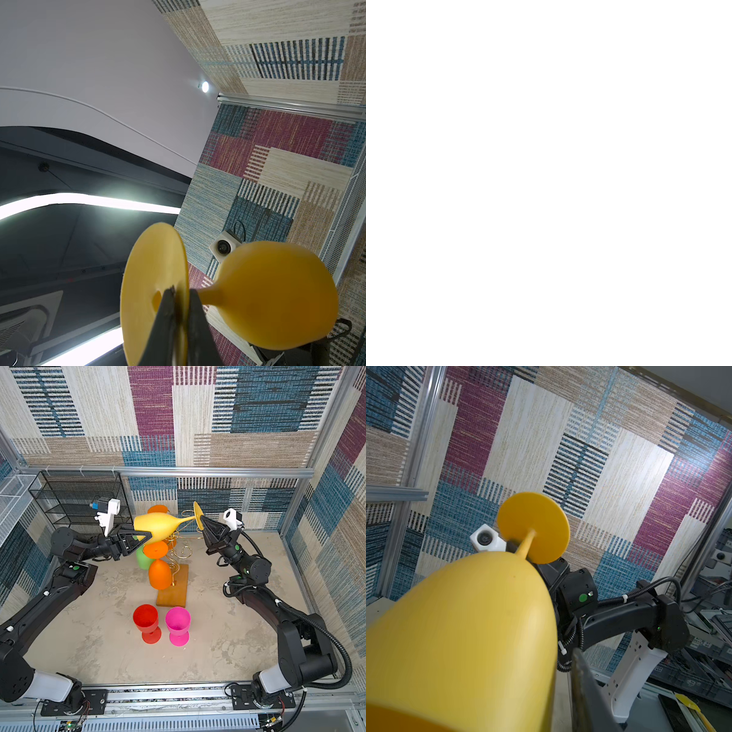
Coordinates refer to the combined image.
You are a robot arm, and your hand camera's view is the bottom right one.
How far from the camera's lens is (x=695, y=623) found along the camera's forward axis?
0.723m

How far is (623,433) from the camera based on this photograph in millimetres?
641

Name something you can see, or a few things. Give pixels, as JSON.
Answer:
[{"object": "bowl", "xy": [462, 635]}]

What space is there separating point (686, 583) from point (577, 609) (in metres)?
0.603

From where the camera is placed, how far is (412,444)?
637mm

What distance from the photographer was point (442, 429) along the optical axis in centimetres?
65.2

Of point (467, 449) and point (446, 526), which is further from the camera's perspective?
point (446, 526)

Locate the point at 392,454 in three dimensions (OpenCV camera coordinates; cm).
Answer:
(-45.0, -25.5, 59.1)

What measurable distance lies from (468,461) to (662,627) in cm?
69.2

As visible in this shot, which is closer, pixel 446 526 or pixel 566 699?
pixel 566 699

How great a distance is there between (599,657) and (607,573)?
1.135 ft

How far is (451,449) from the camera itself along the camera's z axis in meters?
0.665

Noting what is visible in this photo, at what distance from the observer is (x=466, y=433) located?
653 millimetres

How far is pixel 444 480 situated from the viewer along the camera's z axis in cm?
68.7

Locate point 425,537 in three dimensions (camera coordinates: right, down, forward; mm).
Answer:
(-437, -41, 734)

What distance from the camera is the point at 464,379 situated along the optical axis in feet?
2.030

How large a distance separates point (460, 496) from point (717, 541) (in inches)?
35.84

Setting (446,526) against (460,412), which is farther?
(446,526)
